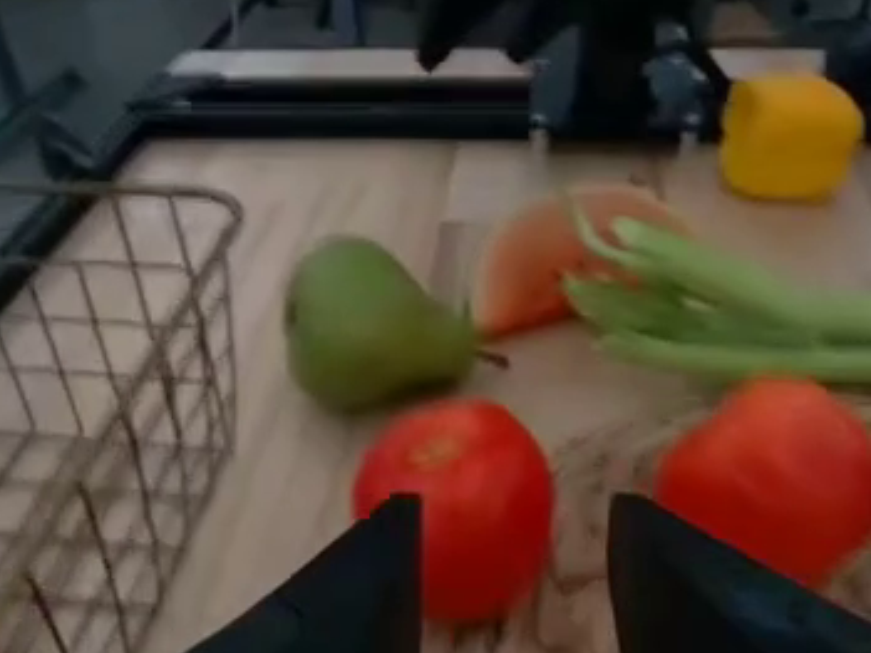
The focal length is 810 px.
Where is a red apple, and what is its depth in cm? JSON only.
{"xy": [450, 502], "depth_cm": 26.0}
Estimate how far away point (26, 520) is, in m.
0.348
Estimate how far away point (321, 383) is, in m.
0.369
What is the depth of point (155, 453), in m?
0.378
